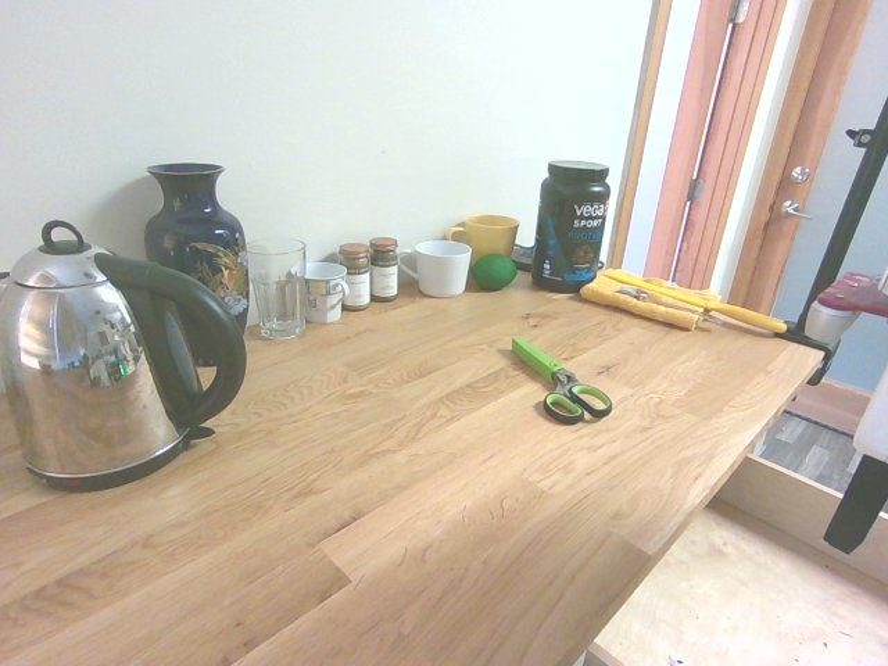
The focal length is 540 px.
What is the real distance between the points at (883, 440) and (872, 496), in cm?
7.5
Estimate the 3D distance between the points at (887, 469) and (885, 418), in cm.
6.4
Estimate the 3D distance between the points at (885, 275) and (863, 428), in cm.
11.4
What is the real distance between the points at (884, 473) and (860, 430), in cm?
5.8
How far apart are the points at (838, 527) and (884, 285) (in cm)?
17.3
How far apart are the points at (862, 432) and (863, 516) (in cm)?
9.4
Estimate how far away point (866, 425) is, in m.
0.31
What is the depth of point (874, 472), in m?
0.35
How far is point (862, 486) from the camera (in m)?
0.36
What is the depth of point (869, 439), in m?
0.31
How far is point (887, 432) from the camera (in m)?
0.31
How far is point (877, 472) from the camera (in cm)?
34.8
